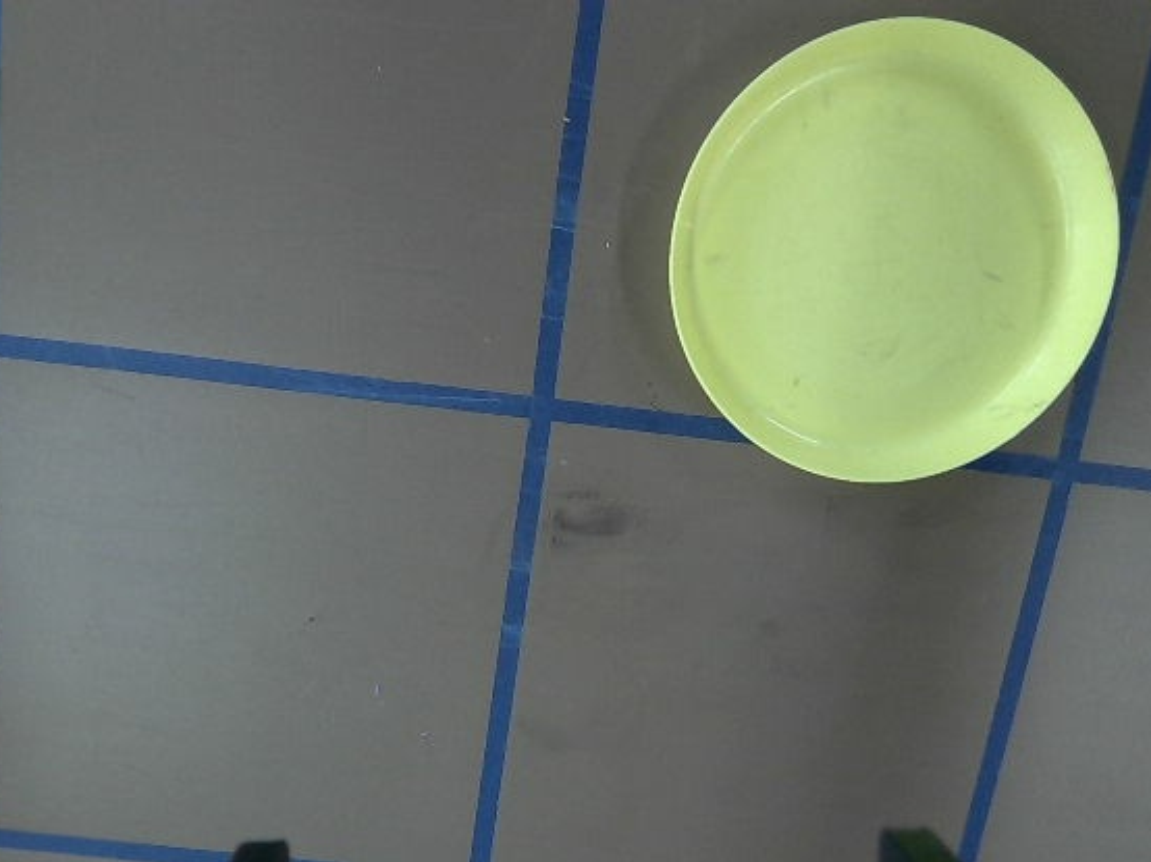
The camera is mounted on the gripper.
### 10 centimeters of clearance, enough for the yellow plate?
no

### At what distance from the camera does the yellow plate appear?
41.2 centimeters

